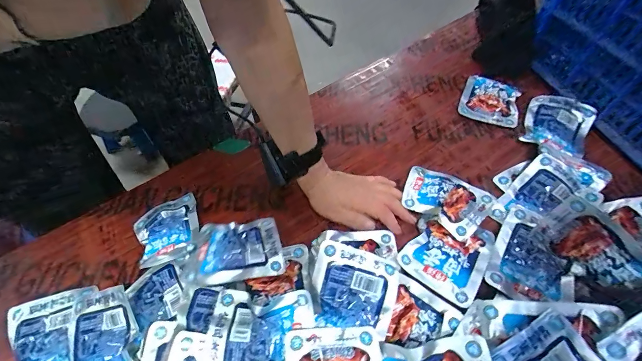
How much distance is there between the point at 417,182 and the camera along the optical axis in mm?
478

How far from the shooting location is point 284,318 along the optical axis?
35.0 centimetres

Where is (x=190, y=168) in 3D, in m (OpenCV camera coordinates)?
(-0.224, -0.021, 0.541)

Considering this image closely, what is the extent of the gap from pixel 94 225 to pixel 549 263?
2.130ft

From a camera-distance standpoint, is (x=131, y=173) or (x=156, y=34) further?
(x=131, y=173)

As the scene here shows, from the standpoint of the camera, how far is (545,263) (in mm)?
399

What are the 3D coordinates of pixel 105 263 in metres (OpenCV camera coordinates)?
(-0.305, 0.117, 0.447)

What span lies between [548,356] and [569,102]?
0.534m

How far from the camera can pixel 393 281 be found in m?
0.374

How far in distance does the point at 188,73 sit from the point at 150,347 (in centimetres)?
39.7

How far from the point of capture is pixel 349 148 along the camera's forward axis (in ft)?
1.787

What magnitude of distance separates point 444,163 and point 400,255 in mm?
198

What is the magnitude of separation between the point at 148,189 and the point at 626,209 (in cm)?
70.1

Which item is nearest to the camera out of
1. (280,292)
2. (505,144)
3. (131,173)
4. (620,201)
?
(280,292)

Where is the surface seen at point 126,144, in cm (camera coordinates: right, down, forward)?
(-67.7, -12.5, 109.9)

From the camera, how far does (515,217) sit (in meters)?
0.446

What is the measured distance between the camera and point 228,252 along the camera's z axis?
1.350 feet

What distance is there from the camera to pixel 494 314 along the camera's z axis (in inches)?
12.75

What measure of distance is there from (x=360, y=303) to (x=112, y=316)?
11.55 inches

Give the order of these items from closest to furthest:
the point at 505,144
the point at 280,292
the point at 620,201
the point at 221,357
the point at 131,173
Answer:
the point at 221,357 → the point at 280,292 → the point at 620,201 → the point at 505,144 → the point at 131,173

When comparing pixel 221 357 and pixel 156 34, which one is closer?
pixel 221 357

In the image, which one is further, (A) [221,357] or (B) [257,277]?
(B) [257,277]

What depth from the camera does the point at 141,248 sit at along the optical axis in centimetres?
45.6
